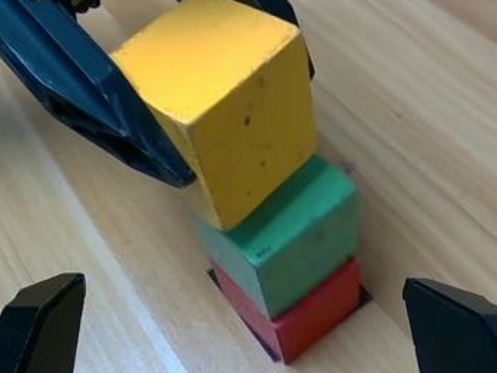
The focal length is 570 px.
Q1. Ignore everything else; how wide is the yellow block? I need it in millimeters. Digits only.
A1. 42

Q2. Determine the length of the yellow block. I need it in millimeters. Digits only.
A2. 59

